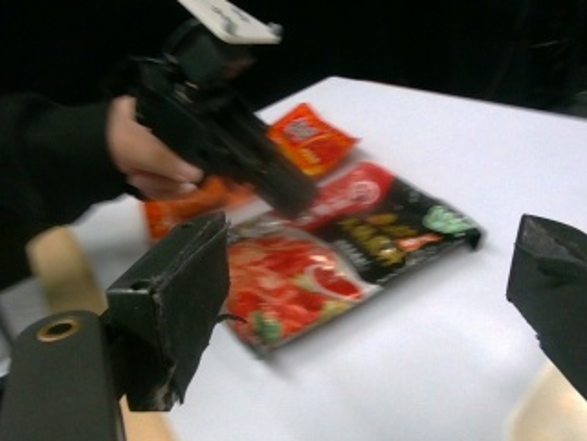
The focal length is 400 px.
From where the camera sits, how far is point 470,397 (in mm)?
222

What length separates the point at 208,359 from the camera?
29.7 centimetres

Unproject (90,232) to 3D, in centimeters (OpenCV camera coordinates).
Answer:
(-23.8, 1.4, 49.4)

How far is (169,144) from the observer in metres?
0.263

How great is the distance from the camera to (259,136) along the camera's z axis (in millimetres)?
293

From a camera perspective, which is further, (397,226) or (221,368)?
(397,226)

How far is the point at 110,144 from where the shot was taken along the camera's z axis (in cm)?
32.0

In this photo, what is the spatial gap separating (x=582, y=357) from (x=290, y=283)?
9.58 inches

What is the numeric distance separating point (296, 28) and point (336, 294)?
1.289 meters

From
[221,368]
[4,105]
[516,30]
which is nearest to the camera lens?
[221,368]

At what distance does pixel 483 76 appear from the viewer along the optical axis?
1456 mm

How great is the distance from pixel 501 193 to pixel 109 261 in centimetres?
39.8

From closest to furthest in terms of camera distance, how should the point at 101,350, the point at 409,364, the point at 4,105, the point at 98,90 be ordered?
1. the point at 101,350
2. the point at 409,364
3. the point at 4,105
4. the point at 98,90

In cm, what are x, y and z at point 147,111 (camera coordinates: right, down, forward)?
(-9.1, -6.9, 25.9)

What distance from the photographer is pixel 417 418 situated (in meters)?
0.222

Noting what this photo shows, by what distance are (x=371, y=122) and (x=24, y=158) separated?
0.394 m

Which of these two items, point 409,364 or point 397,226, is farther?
point 397,226

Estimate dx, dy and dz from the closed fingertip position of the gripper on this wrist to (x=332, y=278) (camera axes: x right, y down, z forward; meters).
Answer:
(0.011, 0.037, 0.187)

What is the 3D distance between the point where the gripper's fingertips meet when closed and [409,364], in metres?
0.172

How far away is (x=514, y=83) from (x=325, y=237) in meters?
1.510

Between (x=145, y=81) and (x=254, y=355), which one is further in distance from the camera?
(x=254, y=355)

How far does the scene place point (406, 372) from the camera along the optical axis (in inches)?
9.65

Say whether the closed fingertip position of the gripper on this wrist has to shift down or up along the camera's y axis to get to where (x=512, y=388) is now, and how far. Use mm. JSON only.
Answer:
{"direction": "down", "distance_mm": 91}

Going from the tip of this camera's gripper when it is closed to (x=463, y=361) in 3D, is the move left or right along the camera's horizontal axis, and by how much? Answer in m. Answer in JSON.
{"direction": "right", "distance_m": 0.087}

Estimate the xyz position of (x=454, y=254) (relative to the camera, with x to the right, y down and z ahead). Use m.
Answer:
(0.130, 0.028, 0.313)

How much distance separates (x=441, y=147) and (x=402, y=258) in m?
0.208

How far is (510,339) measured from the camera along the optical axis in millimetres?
242
